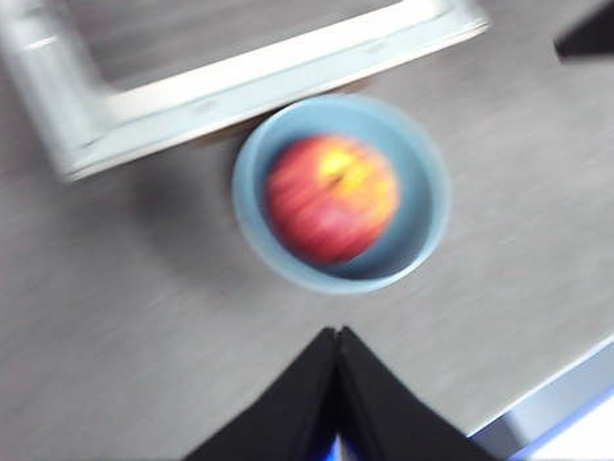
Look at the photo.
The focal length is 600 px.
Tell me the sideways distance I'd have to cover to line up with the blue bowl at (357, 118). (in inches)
Right: 0.5 in.

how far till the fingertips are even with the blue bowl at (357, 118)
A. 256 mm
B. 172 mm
A. 256 mm

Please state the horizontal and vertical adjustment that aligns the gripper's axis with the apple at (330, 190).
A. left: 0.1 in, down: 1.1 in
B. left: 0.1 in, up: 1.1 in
A. left: 0.1 in, down: 1.1 in

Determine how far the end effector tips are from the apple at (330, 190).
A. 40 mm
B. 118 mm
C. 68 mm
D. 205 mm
D. 205 mm

